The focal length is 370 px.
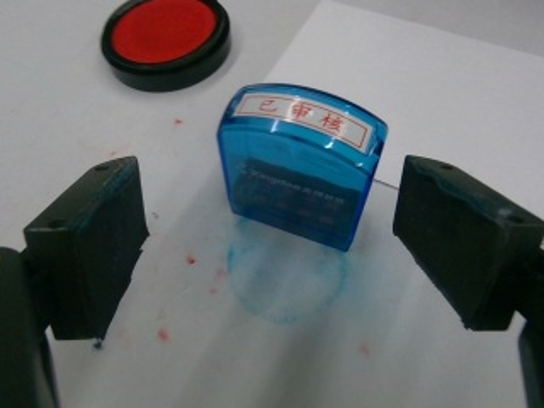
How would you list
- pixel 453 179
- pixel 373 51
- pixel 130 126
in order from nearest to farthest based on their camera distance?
pixel 453 179, pixel 130 126, pixel 373 51

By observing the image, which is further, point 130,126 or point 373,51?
point 373,51

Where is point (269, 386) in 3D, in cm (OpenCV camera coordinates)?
(-0.1, 6.1, 12.2)

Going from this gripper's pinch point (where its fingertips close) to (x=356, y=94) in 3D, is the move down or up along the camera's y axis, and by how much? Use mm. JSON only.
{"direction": "up", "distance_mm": 49}

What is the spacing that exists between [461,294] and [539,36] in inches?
7.28

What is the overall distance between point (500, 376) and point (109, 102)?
0.201 m

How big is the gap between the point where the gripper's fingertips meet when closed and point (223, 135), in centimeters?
2.1

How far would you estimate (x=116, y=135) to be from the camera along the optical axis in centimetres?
17.5

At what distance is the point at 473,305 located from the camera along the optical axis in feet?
0.272

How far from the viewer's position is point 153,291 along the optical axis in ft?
0.454

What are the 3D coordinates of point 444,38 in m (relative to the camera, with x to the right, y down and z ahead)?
(0.092, -0.089, 0.201)

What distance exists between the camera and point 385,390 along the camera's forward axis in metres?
0.122

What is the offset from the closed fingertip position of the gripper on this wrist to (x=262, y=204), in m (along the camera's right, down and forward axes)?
(-0.002, 0.005, 0.029)

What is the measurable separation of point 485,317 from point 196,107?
14.9cm

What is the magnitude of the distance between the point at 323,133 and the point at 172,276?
82mm

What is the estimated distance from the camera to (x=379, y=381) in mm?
123

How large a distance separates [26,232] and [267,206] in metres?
0.082

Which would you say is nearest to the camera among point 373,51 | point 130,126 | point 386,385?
point 386,385

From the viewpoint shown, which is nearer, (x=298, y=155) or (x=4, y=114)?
(x=298, y=155)

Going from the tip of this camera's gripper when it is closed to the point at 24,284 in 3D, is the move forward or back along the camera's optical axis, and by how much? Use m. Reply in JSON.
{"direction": "back", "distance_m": 0.045}

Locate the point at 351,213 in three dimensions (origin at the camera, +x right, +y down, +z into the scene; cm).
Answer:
(2.5, 0.3, 11.9)

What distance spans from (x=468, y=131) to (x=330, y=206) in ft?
0.303

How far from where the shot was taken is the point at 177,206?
0.156m

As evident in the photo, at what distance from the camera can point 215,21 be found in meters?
0.192

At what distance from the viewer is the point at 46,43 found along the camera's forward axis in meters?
0.209

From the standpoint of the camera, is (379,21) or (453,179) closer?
(453,179)

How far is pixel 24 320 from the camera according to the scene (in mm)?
55
